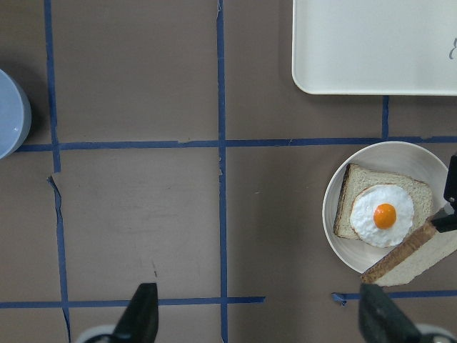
**What would you say the width of the fried egg at pixel 383,209 is in metres? Round it. Answer in a sentence.**
The real-world width of the fried egg at pixel 383,209 is close to 0.09 m.

**Which of the bread at pixel 425,246 or the fried egg at pixel 383,209 is the shorter distance from the camera? Answer in a sentence.**
Looking at the bread at pixel 425,246 and the fried egg at pixel 383,209, what sits nearer the lens is the bread.

**Depth of the plate at pixel 402,157 from the viewer in metres? Round it. Answer in a sentence.**
The camera depth at the plate at pixel 402,157 is 0.48 m.

